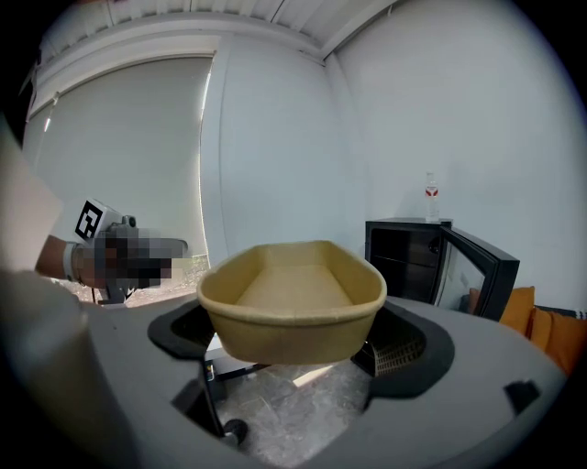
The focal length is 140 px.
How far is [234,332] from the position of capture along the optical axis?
0.051 metres

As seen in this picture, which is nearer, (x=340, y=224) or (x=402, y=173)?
(x=402, y=173)

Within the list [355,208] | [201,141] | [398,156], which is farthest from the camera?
[355,208]

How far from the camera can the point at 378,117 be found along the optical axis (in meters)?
0.719

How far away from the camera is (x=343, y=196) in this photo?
3.284 ft

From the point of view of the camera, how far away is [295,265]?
155mm

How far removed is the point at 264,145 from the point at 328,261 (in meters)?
0.790

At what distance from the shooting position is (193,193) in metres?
0.700

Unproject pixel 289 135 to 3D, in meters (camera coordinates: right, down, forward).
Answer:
(-0.033, -0.605, 0.763)

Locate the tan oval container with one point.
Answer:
(292, 310)

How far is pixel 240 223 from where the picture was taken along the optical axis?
0.680m

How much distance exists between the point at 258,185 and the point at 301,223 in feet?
1.108

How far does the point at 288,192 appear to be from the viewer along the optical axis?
79.5 centimetres

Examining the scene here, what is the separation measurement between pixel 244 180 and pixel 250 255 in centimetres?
64.8

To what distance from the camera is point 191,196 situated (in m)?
0.696

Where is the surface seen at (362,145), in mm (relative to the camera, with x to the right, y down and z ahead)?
(510, -650, 879)

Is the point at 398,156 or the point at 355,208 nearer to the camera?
the point at 398,156

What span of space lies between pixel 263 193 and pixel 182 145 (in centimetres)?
62.0
